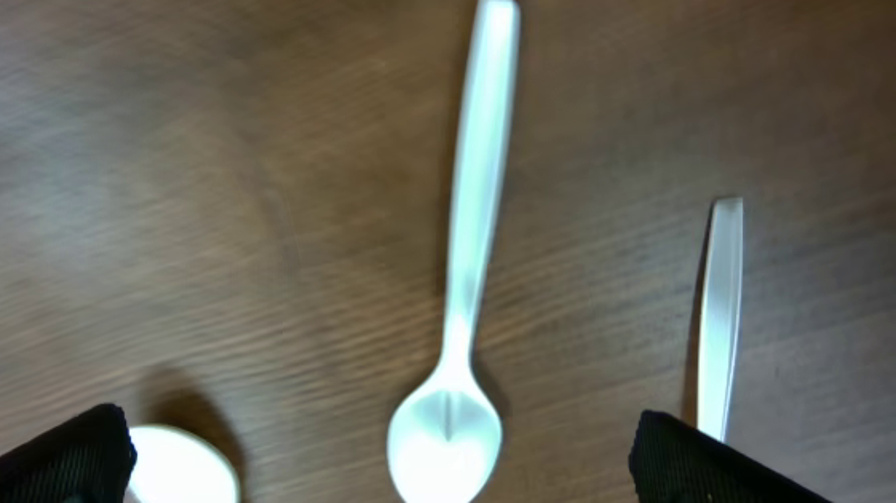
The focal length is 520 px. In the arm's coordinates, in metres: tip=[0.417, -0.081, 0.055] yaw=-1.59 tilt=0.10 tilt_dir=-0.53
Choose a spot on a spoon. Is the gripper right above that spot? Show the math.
Spoon: at (446, 425)
Where the gripper would land: (370, 288)
Error right in the image ≈ 0.025 m
Error up in the image ≈ -0.050 m
Image right, in the arm's axes = (cos(yaw), sin(yaw)) = (cos(-1.59), sin(-1.59)) = (-0.019, -1.000)
Image up, in the arm's axes = (-sin(yaw), cos(yaw)) = (1.000, -0.019)
Move = error right * image right + error up * image up = 0.025 * (-0.019, -1.000) + (-0.050) * (1.000, -0.019) = (-0.050, -0.024) m
Goal = tip + move = (0.417, -0.081) + (-0.050, -0.024) = (0.367, -0.105) m
Distance to move = sqrt((-0.050)^2 + (-0.024)^2) = 0.055 m
Lined up (within 0.02 m)? 0.055 >= 0.02, so no
